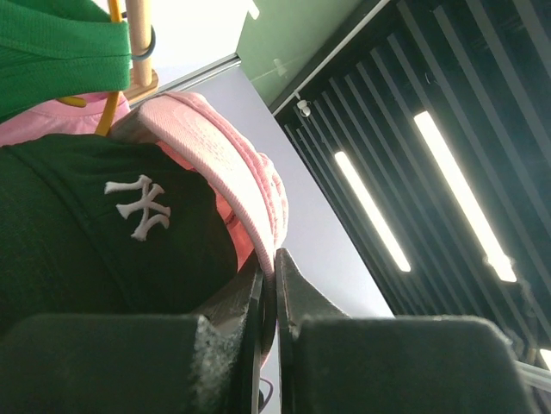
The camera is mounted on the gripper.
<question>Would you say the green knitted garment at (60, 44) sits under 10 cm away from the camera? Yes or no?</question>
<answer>No</answer>
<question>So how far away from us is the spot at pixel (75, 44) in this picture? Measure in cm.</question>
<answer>~21.5 cm</answer>
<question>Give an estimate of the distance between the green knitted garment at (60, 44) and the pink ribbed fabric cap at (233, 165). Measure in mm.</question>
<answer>~177 mm</answer>
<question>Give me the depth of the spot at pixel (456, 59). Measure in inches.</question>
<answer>~72.0 in</answer>
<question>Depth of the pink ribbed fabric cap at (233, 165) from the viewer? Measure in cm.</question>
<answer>~12.0 cm</answer>
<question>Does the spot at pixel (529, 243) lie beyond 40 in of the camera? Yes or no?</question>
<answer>Yes</answer>
